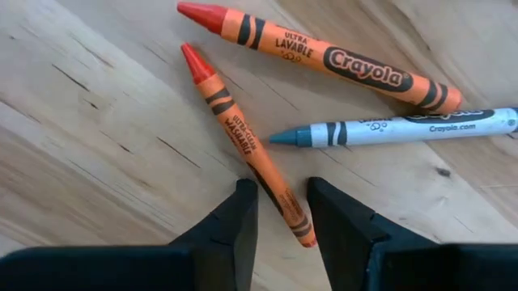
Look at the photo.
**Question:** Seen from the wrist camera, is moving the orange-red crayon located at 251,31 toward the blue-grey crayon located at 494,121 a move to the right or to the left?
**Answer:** right

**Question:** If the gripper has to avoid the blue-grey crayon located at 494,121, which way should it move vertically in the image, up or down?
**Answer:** down

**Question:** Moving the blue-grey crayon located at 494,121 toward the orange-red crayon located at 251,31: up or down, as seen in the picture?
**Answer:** up

